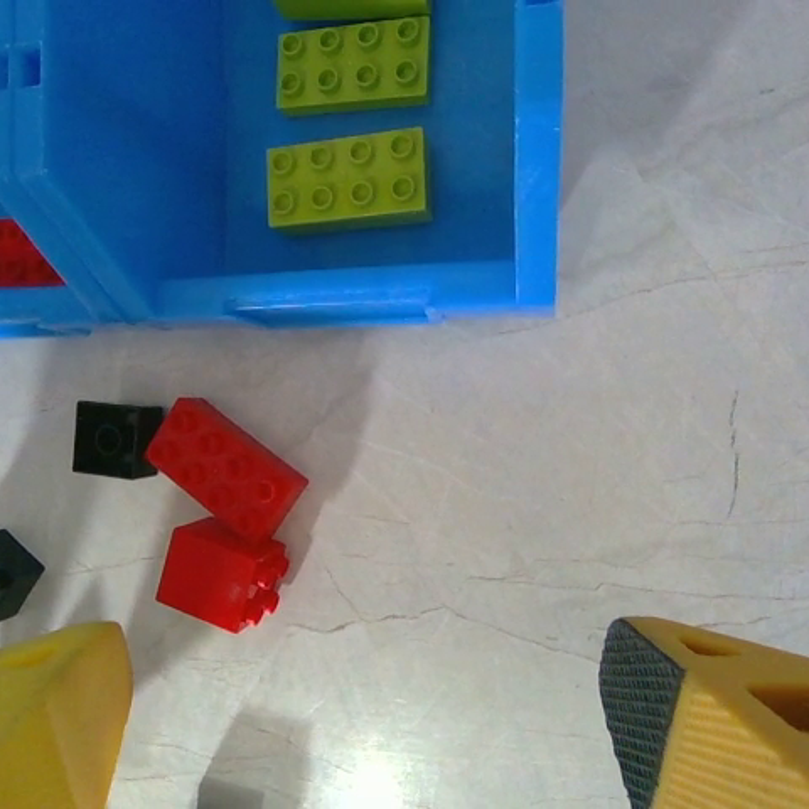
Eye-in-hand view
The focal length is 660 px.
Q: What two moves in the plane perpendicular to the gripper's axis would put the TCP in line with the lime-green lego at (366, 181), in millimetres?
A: 2 millimeters right, 38 millimeters up
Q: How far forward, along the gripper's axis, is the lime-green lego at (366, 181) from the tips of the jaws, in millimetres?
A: 199 millimeters
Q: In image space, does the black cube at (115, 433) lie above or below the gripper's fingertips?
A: above
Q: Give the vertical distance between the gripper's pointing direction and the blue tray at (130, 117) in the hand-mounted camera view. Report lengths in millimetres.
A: 62 millimeters up
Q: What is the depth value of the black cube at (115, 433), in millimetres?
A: 286 millimeters
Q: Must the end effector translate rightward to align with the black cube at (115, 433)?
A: no
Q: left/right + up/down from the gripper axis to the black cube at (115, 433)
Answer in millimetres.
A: 107 millimeters left, 65 millimeters down
